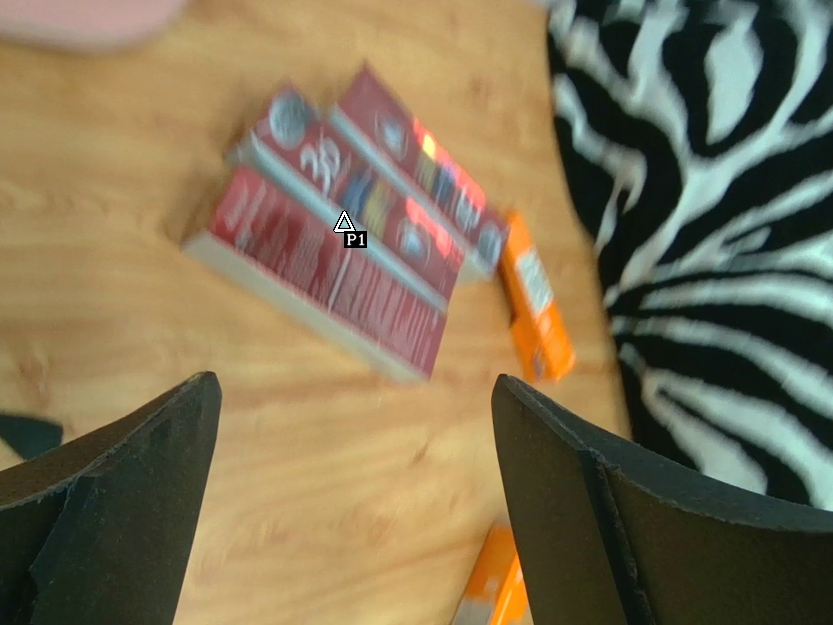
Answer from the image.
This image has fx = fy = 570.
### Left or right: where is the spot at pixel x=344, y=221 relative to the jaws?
left

